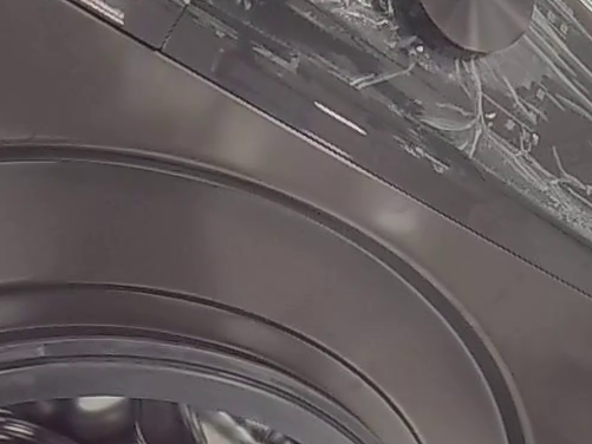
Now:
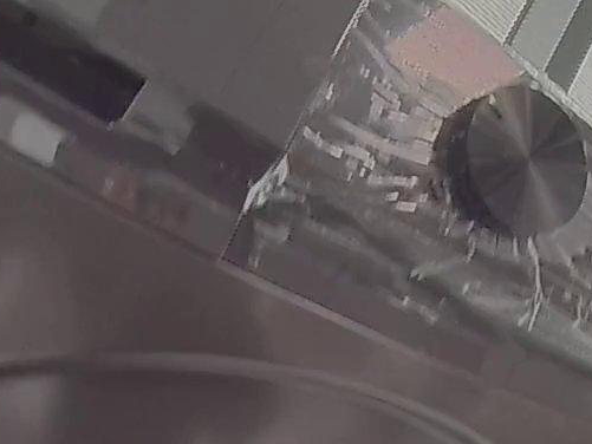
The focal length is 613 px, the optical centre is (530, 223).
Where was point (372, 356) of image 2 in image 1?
[310, 165]
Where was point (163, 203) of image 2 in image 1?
out of view
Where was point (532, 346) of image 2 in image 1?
[473, 175]
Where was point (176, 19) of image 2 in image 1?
out of view
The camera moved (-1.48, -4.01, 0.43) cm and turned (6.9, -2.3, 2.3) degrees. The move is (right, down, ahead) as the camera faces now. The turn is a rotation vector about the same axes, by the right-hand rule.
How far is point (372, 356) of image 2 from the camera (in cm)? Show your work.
In image 1: (310, 165)
Lens distortion: too large to triangulate
Estimated depth ~ 21.6 cm
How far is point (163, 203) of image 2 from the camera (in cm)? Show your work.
In image 1: out of view, so can't triangulate
Estimated depth ~ 16.8 cm
